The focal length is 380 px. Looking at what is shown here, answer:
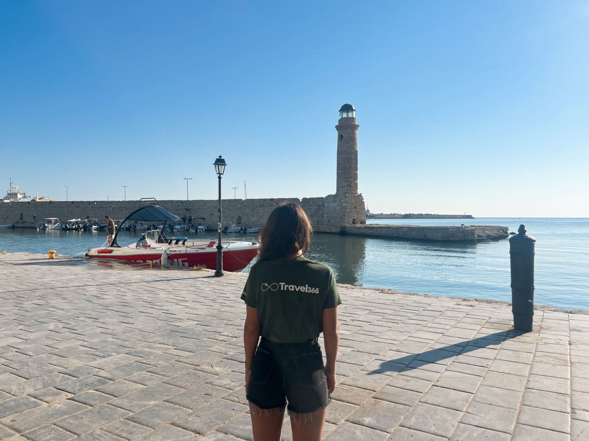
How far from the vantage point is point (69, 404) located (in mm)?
2807

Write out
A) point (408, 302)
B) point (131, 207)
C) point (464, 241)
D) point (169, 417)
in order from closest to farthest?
point (169, 417) < point (408, 302) < point (464, 241) < point (131, 207)

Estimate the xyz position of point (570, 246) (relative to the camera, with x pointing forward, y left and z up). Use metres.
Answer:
(33.53, -24.32, -2.29)

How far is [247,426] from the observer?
250 cm

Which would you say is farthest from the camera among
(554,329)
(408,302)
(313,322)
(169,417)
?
(408,302)

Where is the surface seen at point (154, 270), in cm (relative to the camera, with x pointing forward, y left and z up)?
(1031, 379, -137)

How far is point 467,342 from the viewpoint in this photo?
4.23m

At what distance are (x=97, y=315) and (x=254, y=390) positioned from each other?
459 centimetres

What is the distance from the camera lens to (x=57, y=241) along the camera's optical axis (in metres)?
30.5

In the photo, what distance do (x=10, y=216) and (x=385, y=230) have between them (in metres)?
50.2

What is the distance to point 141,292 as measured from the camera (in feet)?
23.5

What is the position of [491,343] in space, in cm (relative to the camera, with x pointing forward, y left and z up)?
(417, -216, -135)

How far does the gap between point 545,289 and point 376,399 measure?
13.4 m

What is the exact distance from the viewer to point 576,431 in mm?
2436

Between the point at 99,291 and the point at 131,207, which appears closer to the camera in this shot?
the point at 99,291

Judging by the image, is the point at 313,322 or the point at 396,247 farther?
the point at 396,247

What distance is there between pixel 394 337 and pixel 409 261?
54.4 ft

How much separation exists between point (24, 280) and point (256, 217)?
3558 centimetres

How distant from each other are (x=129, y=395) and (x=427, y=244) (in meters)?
29.9

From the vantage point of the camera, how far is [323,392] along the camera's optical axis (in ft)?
5.41

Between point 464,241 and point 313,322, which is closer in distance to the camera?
point 313,322

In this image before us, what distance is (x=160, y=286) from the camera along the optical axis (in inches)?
310

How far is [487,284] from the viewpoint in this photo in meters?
13.9
